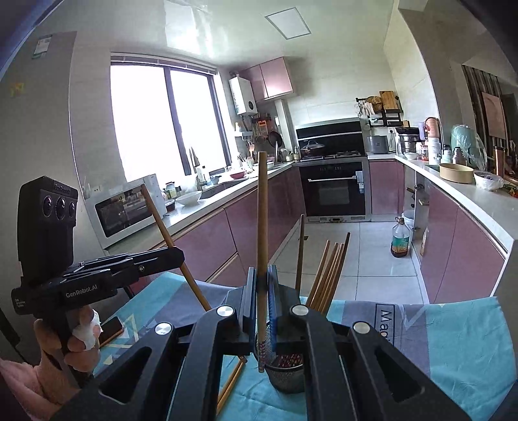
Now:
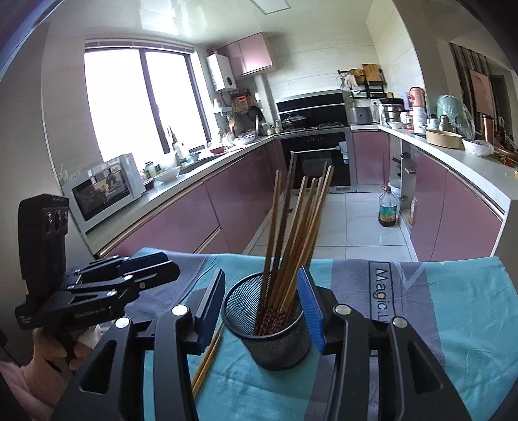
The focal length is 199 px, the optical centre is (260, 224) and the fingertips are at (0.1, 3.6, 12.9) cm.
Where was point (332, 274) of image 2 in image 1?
[344, 314]
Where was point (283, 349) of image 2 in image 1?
[298, 378]
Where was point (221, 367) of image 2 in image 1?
[243, 389]
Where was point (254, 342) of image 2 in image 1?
[274, 371]
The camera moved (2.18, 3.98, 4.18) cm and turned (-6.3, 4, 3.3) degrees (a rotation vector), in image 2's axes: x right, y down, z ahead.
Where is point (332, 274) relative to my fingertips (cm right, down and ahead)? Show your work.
Same point in image 1: (344, 314)
Lens distortion: too large to triangulate
Estimated depth ≈ 30.2 cm
Right of the camera ≈ 11.8 cm
Down from the camera ≈ 8.2 cm
Offset = (right, down, depth) − fingertips = (11.8, 8.2, 30.2) − (0.1, 3.6, 12.9) = (11.7, 4.6, 17.3) cm
Would the fingertips close on that exact spot? no
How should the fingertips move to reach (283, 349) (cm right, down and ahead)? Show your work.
Same point in image 1: (298, 378)
Lens distortion: too large to triangulate
Estimated depth ≈ 16.8 cm
Right of the camera ≈ 2.3 cm
Down from the camera ≈ 12.4 cm
Offset = (right, down, depth) − fingertips = (2.3, 12.4, 16.8) − (0.1, 3.6, 12.9) = (2.2, 8.8, 3.9) cm
Would the fingertips close on that exact spot? no
